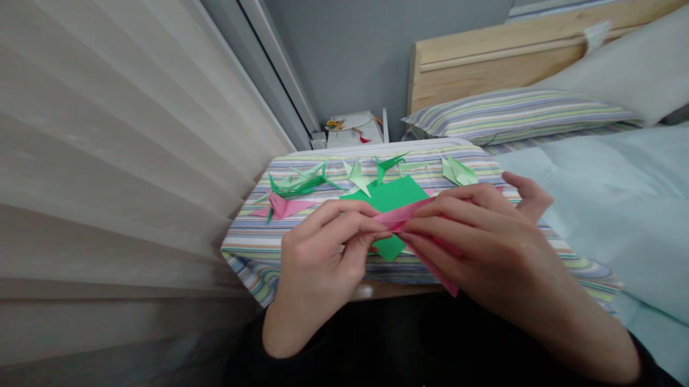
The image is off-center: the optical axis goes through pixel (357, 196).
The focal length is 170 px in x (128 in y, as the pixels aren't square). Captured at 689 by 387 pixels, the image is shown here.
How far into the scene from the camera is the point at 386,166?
0.345 meters

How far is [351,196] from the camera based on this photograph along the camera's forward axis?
1.031 feet

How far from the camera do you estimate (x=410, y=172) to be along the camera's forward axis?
1.154 ft

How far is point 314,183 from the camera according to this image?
13.29 inches

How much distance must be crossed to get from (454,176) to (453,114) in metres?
0.510

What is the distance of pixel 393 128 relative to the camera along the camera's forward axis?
3.709 ft

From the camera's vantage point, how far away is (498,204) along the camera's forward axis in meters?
0.120

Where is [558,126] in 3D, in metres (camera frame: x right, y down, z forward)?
(0.725, -0.334, 0.617)

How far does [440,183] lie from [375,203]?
0.130m

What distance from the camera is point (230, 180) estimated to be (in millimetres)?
341

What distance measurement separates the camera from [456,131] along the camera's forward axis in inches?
22.92

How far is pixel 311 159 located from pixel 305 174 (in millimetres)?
97

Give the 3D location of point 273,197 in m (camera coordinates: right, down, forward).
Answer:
(-0.147, 0.005, 0.300)

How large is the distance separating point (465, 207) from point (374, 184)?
0.217m

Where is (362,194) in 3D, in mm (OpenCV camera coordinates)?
(9, -2, 315)

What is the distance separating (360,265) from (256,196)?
0.314 m

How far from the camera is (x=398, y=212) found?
0.154 meters

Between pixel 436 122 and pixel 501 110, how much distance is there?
8.47 inches
